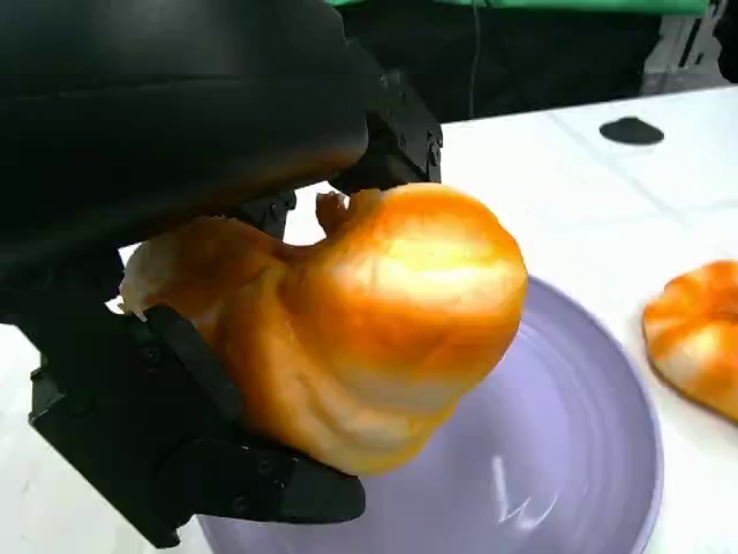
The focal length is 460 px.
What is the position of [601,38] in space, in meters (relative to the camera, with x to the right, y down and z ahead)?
(0.334, -0.356, 0.662)

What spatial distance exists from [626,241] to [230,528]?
30.6 cm

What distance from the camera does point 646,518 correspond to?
0.546 feet

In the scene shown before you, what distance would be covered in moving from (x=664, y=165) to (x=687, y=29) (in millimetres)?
434

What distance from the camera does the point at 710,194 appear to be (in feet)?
1.201

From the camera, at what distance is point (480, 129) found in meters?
0.480

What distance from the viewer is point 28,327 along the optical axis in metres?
0.067

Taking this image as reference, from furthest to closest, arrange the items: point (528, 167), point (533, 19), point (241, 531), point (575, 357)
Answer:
1. point (533, 19)
2. point (528, 167)
3. point (575, 357)
4. point (241, 531)

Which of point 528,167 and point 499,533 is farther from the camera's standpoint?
point 528,167

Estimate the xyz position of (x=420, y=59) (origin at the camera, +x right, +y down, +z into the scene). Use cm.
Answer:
(6.4, -31.1, 63.9)

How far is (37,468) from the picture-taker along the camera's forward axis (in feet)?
0.709

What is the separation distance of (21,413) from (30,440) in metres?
0.021

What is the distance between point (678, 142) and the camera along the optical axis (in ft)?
1.440

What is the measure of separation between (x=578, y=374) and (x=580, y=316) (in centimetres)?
3.1

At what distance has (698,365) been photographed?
0.208 metres

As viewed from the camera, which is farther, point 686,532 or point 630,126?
point 630,126

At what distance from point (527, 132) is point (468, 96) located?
0.246 metres

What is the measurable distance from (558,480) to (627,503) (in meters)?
0.027

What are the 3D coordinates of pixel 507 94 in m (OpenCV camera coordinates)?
(0.203, -0.283, 0.690)

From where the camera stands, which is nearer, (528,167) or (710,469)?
(710,469)

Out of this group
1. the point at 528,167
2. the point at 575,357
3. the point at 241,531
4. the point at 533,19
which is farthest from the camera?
the point at 533,19

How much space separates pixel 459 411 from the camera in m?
0.222

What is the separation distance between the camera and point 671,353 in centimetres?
21.7
